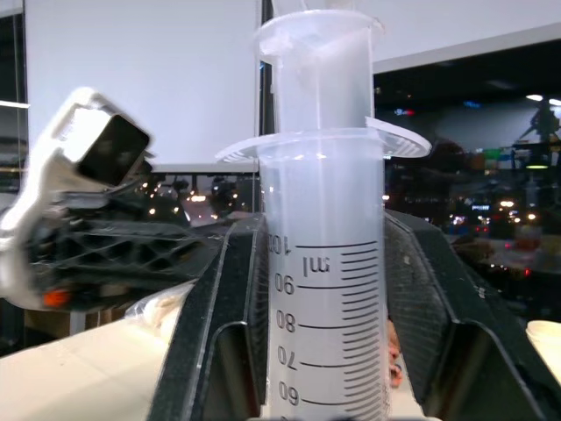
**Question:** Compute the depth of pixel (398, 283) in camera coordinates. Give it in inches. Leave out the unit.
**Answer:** 3.2

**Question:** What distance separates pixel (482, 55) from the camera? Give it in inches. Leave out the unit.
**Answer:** 34.6

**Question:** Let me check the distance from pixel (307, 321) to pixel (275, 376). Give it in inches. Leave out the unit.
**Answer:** 0.7

